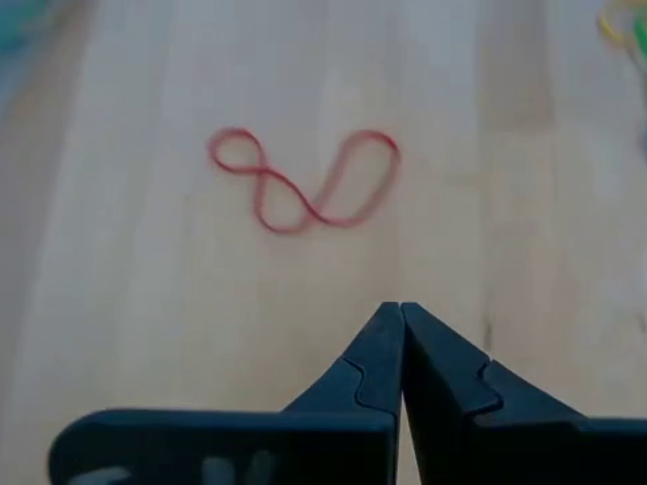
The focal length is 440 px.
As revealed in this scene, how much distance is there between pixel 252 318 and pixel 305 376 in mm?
40

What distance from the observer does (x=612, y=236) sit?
23.9 cm

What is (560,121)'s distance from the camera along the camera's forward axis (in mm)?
255

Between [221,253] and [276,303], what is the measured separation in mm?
40

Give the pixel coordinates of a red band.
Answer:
(301,196)

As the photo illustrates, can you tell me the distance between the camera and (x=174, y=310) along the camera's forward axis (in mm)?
226

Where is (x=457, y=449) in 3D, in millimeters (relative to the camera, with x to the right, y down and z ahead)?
(19, 30, 61)

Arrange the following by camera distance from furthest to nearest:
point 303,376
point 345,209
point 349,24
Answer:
point 349,24
point 345,209
point 303,376

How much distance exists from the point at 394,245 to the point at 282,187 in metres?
0.069

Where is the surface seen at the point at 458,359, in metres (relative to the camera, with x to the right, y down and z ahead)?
(0.023, 0.020, 0.073)

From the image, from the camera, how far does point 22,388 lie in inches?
8.51

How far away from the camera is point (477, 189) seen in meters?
0.245

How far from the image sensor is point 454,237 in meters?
0.238

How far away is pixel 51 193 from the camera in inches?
9.45

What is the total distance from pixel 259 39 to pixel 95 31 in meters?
0.097

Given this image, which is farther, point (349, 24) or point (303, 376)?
point (349, 24)

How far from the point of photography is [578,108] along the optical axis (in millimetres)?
258
